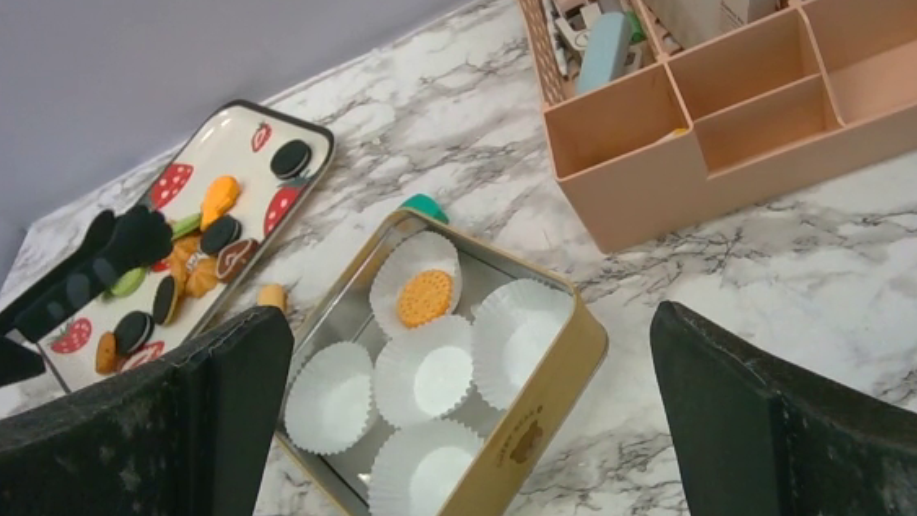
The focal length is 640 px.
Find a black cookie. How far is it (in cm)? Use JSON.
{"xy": [293, 155], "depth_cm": 66.2}
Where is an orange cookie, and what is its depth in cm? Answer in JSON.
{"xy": [424, 301], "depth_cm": 46.7}
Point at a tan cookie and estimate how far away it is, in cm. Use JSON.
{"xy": [109, 358], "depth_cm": 60.8}
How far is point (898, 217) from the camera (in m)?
0.367
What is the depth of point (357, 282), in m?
0.478
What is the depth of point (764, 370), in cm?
9.7
